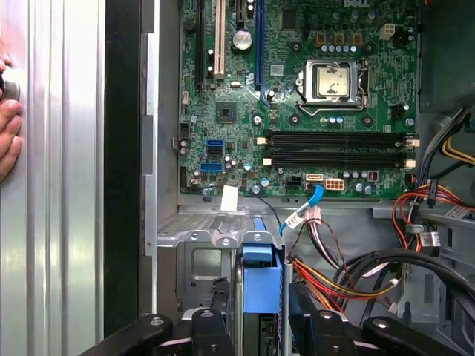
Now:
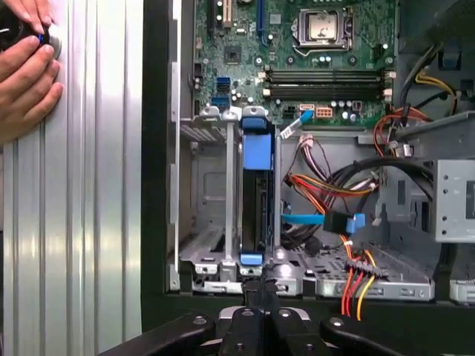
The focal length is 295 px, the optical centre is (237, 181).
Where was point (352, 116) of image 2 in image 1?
[367, 187]
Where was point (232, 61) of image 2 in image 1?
[225, 119]
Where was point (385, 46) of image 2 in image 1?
[406, 107]
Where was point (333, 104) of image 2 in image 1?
[346, 174]
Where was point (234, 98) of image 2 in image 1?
[227, 165]
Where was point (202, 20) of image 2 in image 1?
[190, 69]
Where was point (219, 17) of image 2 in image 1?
[210, 68]
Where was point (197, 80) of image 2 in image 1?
[184, 143]
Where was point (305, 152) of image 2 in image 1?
[312, 230]
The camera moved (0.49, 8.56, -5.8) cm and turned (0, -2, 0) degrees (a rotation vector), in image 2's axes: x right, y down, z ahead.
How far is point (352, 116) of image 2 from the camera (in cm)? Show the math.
In image 1: (367, 187)
Lens distortion: small
With the camera's turn undone = (367, 187) rotated by (0, 2, 0) degrees = (379, 187)
Shift in y = 187 - 116 = 71 px
Pixels from centre = 187 - 181 = 6 px
Depth = (focal length · move down - pixels from centre · move ahead) / shift = (295 · 8.56 - 6 · (-5.8)) / 71 = (2525.2 - (-34.8)) / 71 = 2560 / 71 = 36.1 cm
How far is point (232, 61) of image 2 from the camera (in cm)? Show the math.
In image 1: (225, 119)
Lens distortion: small
With the camera's turn undone = (225, 119) rotated by (0, 2, 0) degrees = (235, 119)
Shift in y = 119 - 61 = 58 px
Pixels from centre = 119 - 181 = -62 px
Depth = (focal length · move down - pixels from centre · move ahead) / shift = (295 · 8.56 - (-62) · (-5.8)) / 58 = (2525.2 - 359.6) / 58 = 2165.6 / 58 = 37.3 cm
